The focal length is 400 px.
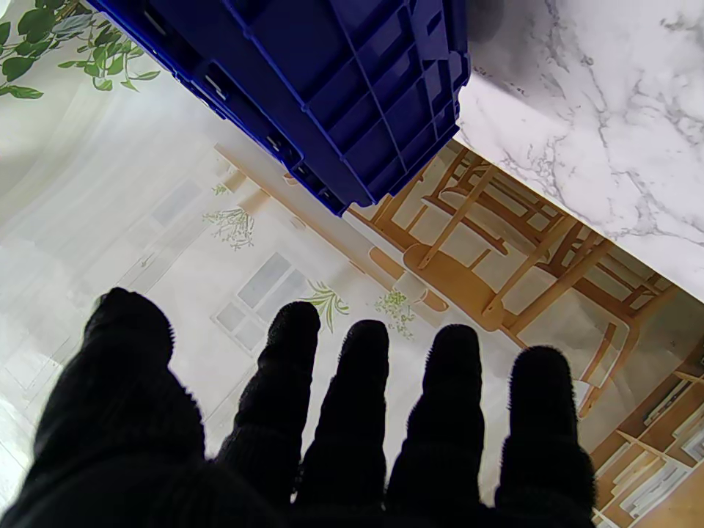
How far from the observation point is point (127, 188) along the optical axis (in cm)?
68.9

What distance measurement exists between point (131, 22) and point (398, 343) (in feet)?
1.75

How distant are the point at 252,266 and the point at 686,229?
1.730ft

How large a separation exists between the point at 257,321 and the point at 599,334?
1.645 ft

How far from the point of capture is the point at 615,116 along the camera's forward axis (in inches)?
9.60

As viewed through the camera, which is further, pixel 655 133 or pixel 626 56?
pixel 655 133

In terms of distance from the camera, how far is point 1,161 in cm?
71.0

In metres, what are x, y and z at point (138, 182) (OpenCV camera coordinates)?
(-0.377, -0.143, 0.691)

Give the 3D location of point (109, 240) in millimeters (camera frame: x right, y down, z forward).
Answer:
(-418, -41, 667)

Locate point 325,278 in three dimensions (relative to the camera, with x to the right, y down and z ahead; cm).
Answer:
(-4.3, 2.3, 62.8)

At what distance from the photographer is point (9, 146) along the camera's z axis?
2.341 ft

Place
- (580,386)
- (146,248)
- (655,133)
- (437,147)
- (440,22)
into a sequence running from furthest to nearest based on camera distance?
(146,248), (580,386), (437,147), (655,133), (440,22)

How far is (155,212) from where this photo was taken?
2.227ft

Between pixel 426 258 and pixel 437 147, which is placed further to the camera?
pixel 426 258

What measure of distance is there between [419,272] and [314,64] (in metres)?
0.49

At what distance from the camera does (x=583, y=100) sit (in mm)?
252

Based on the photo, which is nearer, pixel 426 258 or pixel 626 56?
pixel 626 56

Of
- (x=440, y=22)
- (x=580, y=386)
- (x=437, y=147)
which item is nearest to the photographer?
(x=440, y=22)

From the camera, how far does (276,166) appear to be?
0.70 metres

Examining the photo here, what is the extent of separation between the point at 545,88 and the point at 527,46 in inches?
1.29

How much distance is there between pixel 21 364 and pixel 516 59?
819 mm

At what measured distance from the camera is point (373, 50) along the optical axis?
0.17m

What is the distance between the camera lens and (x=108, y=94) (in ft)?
2.31
